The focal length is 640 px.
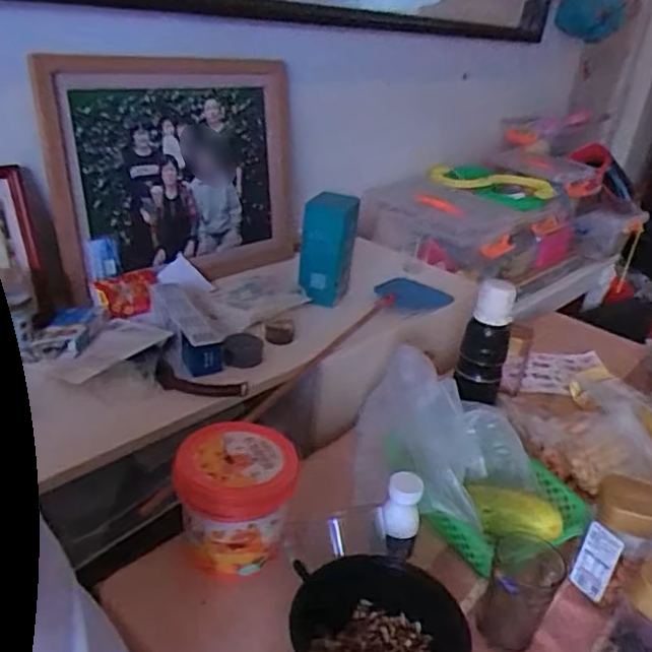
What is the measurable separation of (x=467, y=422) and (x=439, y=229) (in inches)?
25.57

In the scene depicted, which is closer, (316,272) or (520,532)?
(520,532)

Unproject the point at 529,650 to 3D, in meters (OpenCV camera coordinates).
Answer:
(0.217, 0.346, 0.680)

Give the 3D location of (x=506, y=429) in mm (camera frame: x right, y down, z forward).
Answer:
(239, 136, 843)

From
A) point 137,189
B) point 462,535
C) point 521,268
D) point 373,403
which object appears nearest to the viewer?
point 462,535

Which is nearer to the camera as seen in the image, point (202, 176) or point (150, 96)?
point (150, 96)

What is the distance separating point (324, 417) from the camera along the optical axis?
1.123m

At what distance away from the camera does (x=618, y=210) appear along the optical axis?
1804 millimetres

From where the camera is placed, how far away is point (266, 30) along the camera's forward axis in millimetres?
1186

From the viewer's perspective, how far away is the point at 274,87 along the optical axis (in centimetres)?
118.0

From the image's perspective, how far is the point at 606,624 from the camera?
71.0cm

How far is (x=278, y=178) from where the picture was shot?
4.147ft

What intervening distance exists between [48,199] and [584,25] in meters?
1.604

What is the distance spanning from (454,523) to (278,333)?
41.3 cm

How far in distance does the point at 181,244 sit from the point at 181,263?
0.034 meters

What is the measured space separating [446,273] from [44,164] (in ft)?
2.648

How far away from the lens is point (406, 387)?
0.889 metres

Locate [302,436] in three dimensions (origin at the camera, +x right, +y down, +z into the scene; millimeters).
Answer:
(-42, 192, 1109)

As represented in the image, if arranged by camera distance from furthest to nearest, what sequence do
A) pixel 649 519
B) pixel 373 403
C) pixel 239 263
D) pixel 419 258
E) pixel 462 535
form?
pixel 419 258, pixel 239 263, pixel 373 403, pixel 462 535, pixel 649 519

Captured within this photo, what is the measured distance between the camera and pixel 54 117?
3.042 feet

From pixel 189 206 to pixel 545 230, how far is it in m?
0.876

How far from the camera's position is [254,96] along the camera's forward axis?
116.0 centimetres

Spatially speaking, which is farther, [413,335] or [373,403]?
[413,335]
